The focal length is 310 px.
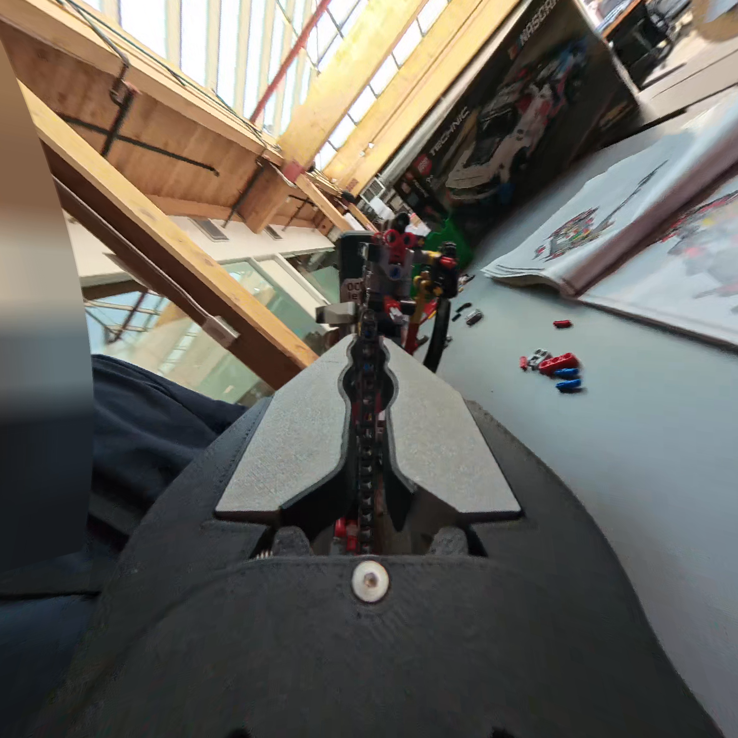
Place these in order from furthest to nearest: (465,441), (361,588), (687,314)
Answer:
1. (687,314)
2. (465,441)
3. (361,588)

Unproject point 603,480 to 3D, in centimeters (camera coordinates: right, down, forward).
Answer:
(11.0, 5.2, 14.6)

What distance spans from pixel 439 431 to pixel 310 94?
6.30 m

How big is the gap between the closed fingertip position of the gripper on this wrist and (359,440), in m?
0.05

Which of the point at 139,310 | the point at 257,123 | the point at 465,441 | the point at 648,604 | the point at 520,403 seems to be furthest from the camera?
the point at 257,123

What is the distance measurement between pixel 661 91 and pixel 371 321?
76.6cm

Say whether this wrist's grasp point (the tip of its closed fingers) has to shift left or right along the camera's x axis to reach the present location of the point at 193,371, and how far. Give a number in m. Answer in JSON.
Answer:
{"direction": "left", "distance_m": 2.044}

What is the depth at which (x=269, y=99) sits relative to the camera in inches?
184.14

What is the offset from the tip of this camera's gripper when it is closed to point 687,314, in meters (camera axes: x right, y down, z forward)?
(0.176, -0.016, 0.017)

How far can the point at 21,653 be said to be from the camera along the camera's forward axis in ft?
0.60

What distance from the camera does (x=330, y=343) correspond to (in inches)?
14.01

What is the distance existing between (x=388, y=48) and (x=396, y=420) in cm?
631.3

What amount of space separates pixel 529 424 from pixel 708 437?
8.6 cm

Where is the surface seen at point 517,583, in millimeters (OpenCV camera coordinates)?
(24, 34, 50)

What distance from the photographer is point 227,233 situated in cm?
480.6

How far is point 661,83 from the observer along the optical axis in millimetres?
563

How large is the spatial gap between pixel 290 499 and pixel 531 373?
0.23 m

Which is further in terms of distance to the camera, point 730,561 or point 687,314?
point 687,314

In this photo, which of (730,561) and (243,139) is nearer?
(730,561)

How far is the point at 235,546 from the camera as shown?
5.8 centimetres

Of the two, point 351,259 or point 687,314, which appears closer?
point 687,314

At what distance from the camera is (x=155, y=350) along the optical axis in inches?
135.85

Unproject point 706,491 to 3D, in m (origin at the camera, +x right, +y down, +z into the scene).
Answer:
(0.126, 0.046, 0.116)

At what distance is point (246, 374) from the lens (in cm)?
409.5

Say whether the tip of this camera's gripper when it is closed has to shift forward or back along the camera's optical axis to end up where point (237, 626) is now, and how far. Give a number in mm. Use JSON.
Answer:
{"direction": "back", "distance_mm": 108}

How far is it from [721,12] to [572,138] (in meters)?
0.40

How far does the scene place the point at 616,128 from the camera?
58.1 cm
